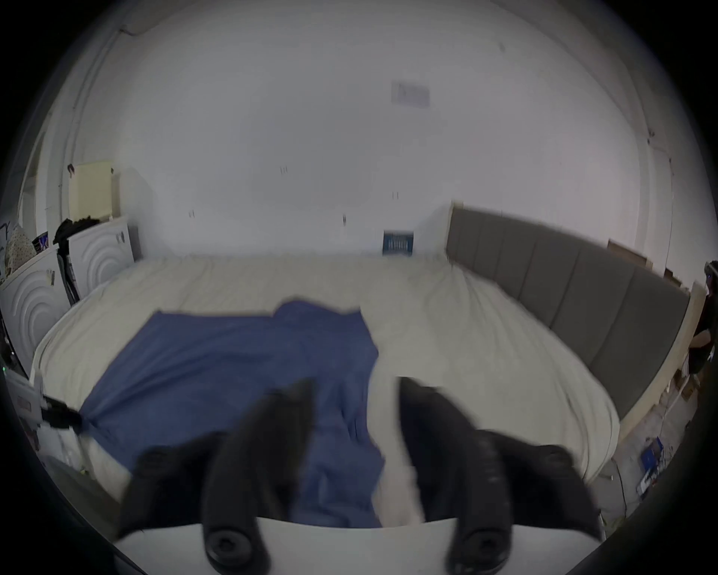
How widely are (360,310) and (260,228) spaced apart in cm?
86.4

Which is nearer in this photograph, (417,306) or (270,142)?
(417,306)

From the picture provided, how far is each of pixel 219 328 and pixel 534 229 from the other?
0.915 m

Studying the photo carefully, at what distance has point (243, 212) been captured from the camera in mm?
1043

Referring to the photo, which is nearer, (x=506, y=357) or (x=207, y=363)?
(x=207, y=363)

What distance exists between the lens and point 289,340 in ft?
1.428

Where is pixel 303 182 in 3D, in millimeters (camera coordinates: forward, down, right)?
(1012, -561, -294)

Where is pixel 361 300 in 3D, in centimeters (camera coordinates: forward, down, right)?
(61.5, 3.7, 0.6)

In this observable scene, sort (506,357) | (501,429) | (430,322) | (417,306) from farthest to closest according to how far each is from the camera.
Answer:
(417,306)
(430,322)
(506,357)
(501,429)

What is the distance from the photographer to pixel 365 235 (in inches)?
45.66

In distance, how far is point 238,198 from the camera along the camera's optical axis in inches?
39.58

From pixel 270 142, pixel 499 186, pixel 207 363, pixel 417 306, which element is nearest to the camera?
pixel 207 363

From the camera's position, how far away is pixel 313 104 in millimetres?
832

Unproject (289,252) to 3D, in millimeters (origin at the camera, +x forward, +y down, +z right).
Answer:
(1162, -204, -399)

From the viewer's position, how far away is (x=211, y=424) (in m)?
0.235

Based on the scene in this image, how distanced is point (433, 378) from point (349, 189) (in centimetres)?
99.6

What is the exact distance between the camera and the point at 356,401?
30.8 centimetres

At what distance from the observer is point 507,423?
0.252 m

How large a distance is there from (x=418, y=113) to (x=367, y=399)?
1318mm

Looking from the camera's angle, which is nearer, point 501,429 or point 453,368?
point 501,429

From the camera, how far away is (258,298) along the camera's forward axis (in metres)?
0.602

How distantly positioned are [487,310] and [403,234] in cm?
73.5

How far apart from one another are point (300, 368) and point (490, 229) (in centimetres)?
80.0
